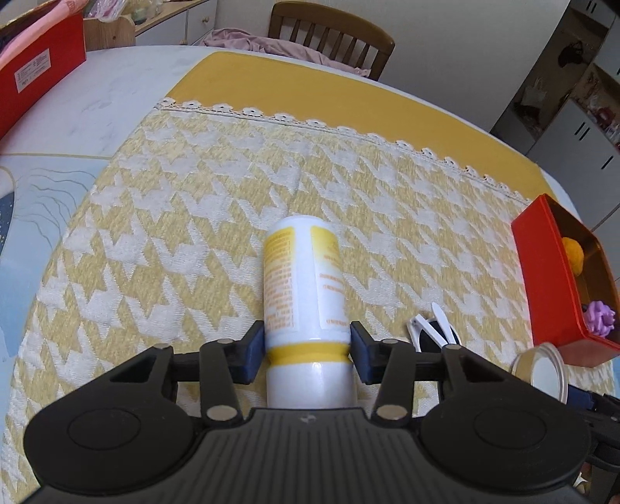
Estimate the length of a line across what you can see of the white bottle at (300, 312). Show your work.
Physical size ≈ 4.1 cm
Edges: (264, 313), (345, 311)
Size in pixels = √((345 − 264)² + (313 − 311)²) = 81 px
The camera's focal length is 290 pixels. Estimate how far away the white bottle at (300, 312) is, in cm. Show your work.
Distance from the camera = focal length × physical size ÷ size in pixels = 290 × 4.1 ÷ 81 = 14.7 cm
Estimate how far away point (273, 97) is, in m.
0.31
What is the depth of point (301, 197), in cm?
23.2
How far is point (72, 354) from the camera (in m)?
0.13
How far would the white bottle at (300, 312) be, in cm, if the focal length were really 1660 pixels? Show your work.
Distance from the camera = focal length × physical size ÷ size in pixels = 1660 × 4.1 ÷ 81 = 84.0 cm
